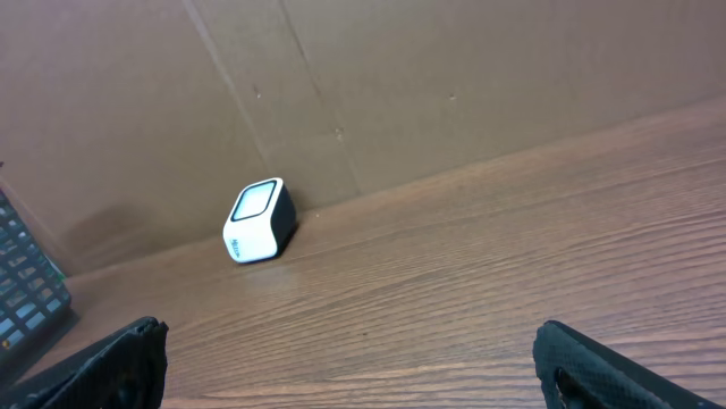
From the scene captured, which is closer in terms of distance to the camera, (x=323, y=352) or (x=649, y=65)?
(x=323, y=352)

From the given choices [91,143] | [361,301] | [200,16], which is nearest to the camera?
[361,301]

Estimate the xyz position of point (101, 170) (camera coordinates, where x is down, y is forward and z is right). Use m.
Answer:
(-0.065, 0.739, -0.524)

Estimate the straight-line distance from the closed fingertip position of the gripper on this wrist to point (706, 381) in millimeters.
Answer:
254

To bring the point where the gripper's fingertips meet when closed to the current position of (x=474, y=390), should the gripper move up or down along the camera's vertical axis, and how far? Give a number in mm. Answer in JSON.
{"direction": "down", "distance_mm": 103}

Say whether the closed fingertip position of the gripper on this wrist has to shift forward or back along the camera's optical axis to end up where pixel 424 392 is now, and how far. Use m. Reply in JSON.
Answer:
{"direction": "forward", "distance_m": 0.187}

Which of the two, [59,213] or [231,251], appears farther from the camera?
[59,213]

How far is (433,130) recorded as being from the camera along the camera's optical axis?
59.0 centimetres

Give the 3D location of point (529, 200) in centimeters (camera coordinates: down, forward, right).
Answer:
(-0.3, 45.3, 20.9)

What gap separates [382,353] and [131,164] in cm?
64.7

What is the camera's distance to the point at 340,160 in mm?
642

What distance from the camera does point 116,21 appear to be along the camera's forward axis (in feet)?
1.941

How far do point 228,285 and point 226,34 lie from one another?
388 mm

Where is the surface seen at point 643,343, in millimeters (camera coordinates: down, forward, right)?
(97, 252, 196)

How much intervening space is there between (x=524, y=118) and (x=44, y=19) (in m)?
0.801

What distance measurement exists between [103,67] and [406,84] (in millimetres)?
525

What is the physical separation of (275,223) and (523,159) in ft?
1.274

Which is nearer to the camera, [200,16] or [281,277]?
[281,277]

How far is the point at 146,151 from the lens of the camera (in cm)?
69.8

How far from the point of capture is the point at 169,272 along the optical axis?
2.245ft

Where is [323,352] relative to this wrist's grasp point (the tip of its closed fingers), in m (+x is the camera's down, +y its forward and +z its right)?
(0.111, 0.262, -0.035)

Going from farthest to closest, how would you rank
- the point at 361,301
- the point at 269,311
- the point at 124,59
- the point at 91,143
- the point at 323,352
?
the point at 91,143 → the point at 124,59 → the point at 269,311 → the point at 361,301 → the point at 323,352

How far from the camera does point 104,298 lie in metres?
0.684

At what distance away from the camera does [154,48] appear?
1.975 feet

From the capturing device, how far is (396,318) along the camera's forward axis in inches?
14.28

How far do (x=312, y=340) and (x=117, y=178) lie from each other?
604 millimetres

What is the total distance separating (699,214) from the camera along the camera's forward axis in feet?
1.098
